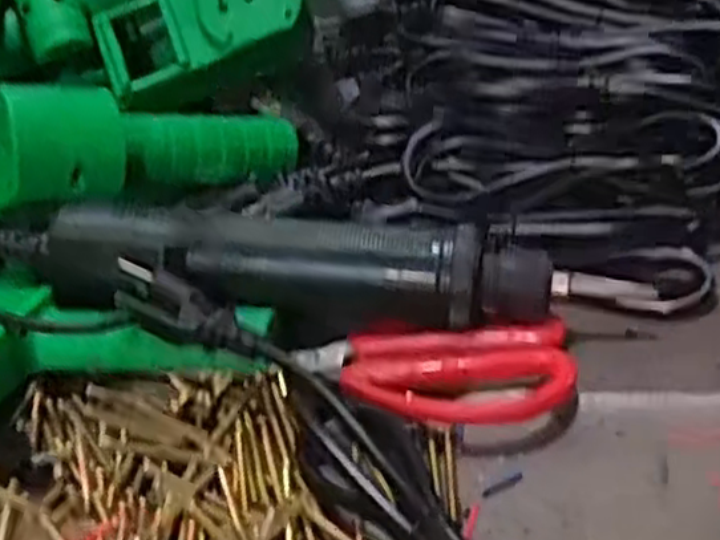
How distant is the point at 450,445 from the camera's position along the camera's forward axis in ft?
1.158

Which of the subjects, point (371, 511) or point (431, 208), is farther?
point (431, 208)

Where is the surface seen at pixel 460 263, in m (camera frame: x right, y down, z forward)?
(0.041, -0.003, 0.406)

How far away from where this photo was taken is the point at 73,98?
43.3 cm

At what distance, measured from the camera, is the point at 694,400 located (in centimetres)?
36.3

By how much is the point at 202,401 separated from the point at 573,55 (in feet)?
0.917

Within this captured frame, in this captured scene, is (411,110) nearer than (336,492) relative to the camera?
No

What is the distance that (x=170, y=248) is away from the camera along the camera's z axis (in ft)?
1.340

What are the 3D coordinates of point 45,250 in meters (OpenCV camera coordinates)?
(-0.135, -0.008, 0.426)

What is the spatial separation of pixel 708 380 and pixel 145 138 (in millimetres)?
268

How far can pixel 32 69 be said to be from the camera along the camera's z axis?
55.6 centimetres

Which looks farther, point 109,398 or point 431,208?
point 431,208

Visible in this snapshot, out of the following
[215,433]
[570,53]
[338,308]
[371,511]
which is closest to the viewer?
[371,511]

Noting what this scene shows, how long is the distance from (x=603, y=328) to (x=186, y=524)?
19.7 centimetres

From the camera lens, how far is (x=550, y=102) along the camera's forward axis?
503mm

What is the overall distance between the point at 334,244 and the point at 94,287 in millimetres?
102

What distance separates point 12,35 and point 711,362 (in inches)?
15.92

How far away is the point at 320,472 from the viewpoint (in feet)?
1.101

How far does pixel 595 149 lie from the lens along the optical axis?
1.549ft

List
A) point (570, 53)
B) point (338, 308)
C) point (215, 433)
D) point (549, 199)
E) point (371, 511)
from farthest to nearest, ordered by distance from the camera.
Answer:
point (570, 53)
point (549, 199)
point (338, 308)
point (215, 433)
point (371, 511)

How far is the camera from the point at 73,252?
1.376 ft

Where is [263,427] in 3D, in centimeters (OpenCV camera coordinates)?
(-3.7, 6.1, 37.9)

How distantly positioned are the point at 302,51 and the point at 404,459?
0.994 ft
